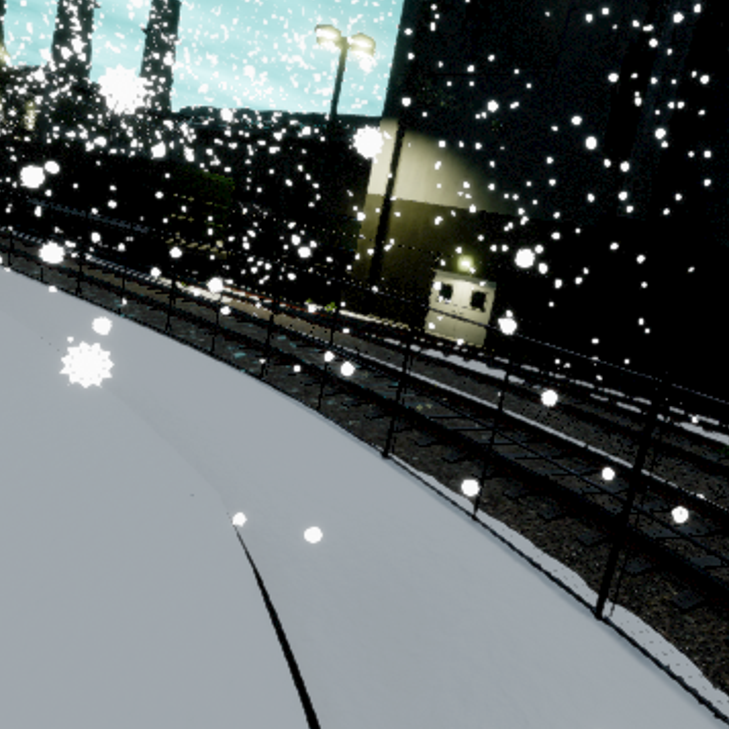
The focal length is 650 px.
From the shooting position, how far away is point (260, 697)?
353cm

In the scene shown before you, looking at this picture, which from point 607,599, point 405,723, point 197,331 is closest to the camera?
point 405,723

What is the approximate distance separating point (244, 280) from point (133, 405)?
71.3ft

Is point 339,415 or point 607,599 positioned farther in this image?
point 339,415

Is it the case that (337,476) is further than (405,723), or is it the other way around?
(337,476)

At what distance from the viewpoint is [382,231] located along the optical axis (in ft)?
91.6

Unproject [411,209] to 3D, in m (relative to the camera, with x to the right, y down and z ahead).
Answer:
(2.06, -6.36, 27.03)

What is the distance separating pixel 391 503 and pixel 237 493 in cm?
162

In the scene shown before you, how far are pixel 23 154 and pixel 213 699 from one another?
34.0 metres

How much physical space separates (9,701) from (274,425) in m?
6.09

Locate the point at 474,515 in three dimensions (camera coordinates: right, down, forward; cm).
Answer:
(123, 166, 700)

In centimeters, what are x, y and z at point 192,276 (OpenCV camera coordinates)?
(-670, -348, 2726)

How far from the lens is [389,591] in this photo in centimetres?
560

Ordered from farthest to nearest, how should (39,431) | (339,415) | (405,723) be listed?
1. (339,415)
2. (39,431)
3. (405,723)

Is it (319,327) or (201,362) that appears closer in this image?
(201,362)

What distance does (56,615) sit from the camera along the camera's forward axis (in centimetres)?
401

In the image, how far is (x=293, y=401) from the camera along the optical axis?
36.0 feet

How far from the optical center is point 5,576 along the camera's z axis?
433 cm

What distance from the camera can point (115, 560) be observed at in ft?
15.5

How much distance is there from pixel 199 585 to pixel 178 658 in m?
0.82

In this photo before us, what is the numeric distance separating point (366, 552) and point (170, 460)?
2223mm

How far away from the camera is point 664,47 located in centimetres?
1829

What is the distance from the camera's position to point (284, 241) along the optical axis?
101ft
